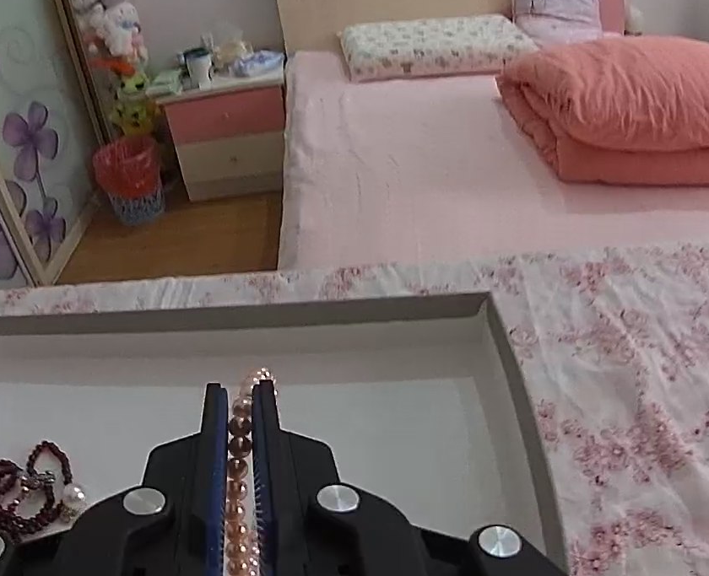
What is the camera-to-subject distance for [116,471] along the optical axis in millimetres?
221

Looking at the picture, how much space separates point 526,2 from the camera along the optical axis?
1745 millimetres

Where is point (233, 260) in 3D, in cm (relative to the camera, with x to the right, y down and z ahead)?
(-39.5, -9.1, 167.2)

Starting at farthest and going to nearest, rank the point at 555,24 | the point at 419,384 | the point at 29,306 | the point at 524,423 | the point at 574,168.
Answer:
the point at 555,24 > the point at 574,168 > the point at 29,306 > the point at 419,384 > the point at 524,423

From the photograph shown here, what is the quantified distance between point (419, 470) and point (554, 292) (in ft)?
0.505

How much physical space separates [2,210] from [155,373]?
58.79 inches

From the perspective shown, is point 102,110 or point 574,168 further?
point 102,110

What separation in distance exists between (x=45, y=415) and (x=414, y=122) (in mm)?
1223

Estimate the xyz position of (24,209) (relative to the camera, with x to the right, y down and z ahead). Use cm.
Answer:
(-109.0, -26.3, 147.7)

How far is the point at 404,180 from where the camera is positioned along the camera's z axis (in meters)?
1.085

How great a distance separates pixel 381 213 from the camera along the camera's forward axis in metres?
0.999

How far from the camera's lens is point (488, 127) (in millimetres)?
1272

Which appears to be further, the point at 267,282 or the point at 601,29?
the point at 601,29

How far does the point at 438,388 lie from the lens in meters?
0.258

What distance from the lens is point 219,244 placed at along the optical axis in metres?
1.750

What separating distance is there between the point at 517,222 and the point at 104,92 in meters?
1.783

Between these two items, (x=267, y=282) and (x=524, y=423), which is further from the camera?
(x=267, y=282)

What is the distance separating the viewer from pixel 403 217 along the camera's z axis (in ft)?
3.220

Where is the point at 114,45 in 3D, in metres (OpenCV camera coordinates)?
(-0.888, -0.947, 1.695)

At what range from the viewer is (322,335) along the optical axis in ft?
0.898

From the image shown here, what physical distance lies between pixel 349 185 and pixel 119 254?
1075 millimetres

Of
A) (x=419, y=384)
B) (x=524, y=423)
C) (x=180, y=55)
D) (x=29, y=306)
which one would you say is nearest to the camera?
(x=524, y=423)

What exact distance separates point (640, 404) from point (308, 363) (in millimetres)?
180
